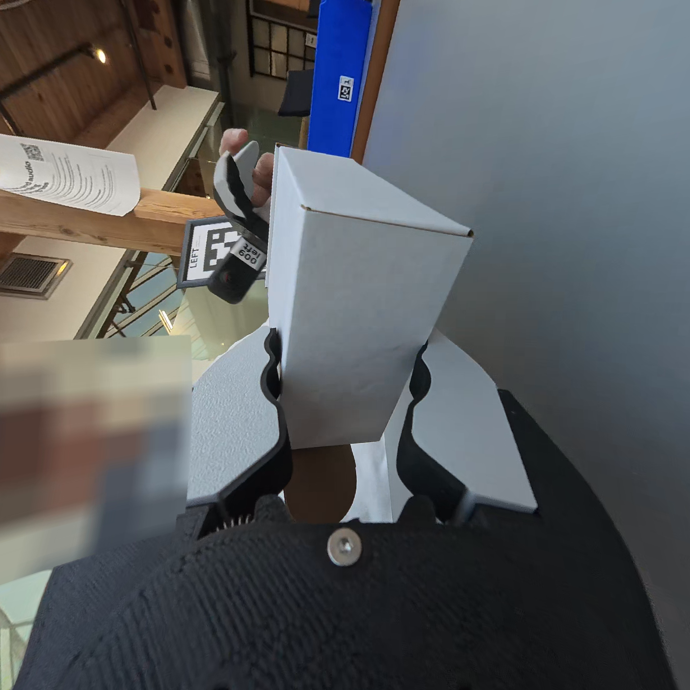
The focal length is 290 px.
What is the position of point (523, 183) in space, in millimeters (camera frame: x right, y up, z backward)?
(107, 97, -173)

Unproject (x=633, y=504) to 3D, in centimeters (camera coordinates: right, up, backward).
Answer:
(10.5, -5.8, -10.5)

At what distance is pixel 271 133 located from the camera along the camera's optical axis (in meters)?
4.84

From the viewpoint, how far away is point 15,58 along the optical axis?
249.1 centimetres

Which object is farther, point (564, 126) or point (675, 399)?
point (564, 126)

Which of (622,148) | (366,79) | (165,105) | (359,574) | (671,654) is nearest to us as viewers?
(359,574)

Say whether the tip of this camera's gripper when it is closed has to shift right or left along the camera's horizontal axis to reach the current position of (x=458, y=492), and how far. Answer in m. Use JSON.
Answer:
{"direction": "right", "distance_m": 0.024}

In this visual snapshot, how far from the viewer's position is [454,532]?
0.05 meters

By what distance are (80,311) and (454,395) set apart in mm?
2937

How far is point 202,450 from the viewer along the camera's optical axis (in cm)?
7.1

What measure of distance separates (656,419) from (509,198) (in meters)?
0.14

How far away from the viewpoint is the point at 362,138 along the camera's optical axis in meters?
0.66

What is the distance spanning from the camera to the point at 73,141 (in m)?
3.11

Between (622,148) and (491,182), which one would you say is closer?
(622,148)

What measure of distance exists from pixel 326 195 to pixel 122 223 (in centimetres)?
130.9

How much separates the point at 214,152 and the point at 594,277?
19.317 ft

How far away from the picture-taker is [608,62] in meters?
0.13

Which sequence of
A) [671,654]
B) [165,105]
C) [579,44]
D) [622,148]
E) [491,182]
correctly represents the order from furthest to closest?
[165,105] > [491,182] > [579,44] > [622,148] > [671,654]

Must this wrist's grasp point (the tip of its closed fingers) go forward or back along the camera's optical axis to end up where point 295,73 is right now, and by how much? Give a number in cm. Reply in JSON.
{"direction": "forward", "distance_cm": 113.6}

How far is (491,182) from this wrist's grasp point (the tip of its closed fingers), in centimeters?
15.9

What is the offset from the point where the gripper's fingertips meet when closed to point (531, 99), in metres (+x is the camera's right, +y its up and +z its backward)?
(0.111, 0.139, -0.028)

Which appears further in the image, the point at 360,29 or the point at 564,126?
the point at 360,29

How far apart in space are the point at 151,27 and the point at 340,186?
615.3 centimetres

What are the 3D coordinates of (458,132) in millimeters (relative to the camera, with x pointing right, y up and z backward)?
(100, 186, -254)

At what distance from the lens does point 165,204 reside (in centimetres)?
107.0

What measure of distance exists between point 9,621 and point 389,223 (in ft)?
15.33

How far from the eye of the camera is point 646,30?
0.12m
